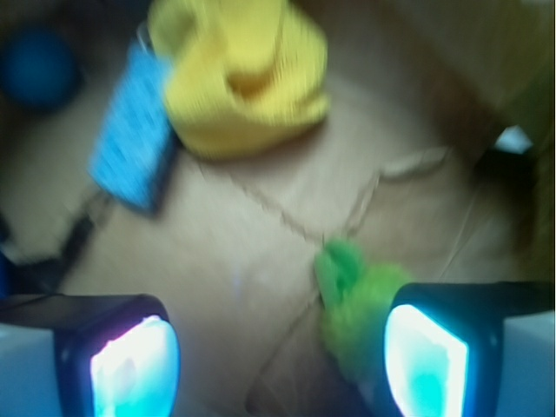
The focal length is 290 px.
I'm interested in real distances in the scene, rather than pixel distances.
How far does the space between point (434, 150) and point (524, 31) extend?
0.232ft

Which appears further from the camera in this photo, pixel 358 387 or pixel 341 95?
pixel 341 95

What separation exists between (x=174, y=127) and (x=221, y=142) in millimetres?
20

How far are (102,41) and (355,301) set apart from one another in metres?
0.19

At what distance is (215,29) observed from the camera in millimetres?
103

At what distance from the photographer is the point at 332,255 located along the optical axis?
12.5cm

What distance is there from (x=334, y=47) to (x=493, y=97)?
0.08 meters

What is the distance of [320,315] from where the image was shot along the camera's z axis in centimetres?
12.7

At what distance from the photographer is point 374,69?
137 mm

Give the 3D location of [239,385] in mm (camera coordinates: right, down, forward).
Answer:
(-11, 76, 124)

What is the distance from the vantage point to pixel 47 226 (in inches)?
5.33

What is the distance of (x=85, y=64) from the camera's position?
15.2 cm

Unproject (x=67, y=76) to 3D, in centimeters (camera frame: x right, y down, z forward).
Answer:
(-10.2, -7.0, 14.0)

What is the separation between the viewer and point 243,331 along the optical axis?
12.7 centimetres

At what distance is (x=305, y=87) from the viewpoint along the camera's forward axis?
114 mm

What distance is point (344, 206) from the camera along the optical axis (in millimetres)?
134

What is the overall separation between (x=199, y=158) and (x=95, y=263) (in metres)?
0.07

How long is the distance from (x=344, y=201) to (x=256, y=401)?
0.323 feet

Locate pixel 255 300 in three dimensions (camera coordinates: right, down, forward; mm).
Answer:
(-4, 39, 129)
